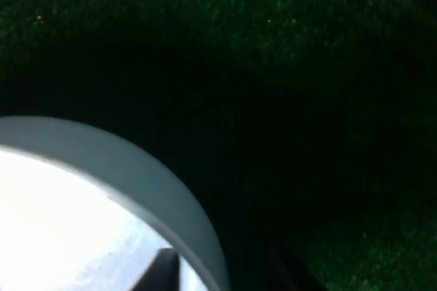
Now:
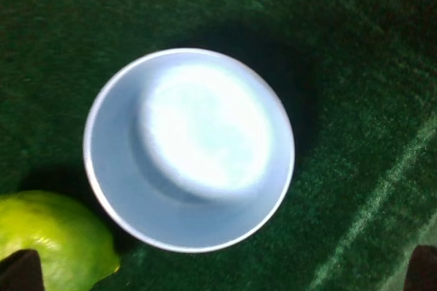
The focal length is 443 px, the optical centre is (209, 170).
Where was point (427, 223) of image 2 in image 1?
out of view
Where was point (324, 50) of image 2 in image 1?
[316, 75]
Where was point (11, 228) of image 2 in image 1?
out of view
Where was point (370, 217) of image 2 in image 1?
out of view
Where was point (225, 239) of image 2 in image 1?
out of view
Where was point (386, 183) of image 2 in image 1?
out of view
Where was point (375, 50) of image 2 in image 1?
[428, 70]
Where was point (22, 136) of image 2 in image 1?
out of view
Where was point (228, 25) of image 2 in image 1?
[102, 32]
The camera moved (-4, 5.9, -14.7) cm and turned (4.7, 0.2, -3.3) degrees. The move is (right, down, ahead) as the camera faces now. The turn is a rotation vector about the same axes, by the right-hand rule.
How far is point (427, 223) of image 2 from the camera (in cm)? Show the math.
Match in image 1: out of view, so can't triangulate
Depth ≈ 29.8 cm
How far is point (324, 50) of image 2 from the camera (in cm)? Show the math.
Match in image 1: (316, 75)
Lens distortion: small
Without the rotation = (316, 75) rotated by (-4.7, -0.2, 3.3) degrees = (317, 119)
Disparity in y = 119 - 50 = 69 px
Pixels from centre = 119 - 170 = -51 px
Depth = (focal length · move down - pixels from centre · move ahead) / disparity = (443 · 5.9 - (-51) · (-14.7)) / 69 = (2613.7 - 749.7) / 69 = 1864 / 69 = 27.0 cm
